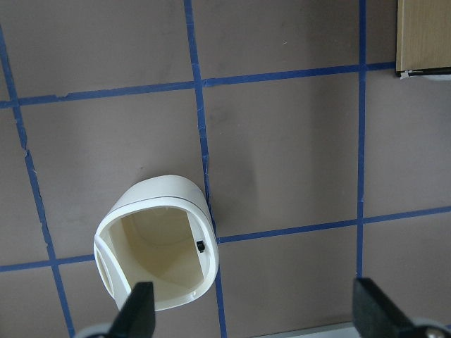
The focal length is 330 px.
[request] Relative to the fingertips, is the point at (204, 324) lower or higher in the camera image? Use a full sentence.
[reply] The point at (204, 324) is lower in the camera image.
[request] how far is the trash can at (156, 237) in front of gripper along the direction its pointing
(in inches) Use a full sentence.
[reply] Counting only the direction the gripper points, the trash can at (156, 237) is ahead of the jaw tips by 12.6 in.
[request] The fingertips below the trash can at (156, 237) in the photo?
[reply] Yes.
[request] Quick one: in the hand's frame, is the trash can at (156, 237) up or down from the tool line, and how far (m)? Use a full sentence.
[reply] The up/down offset of the trash can at (156, 237) from the tool axis, in the end effector's frame, is 0.074 m down.
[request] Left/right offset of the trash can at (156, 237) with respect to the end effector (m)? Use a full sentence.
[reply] The horizontal offset in the image from the tool tip to the trash can at (156, 237) is 0.119 m left.
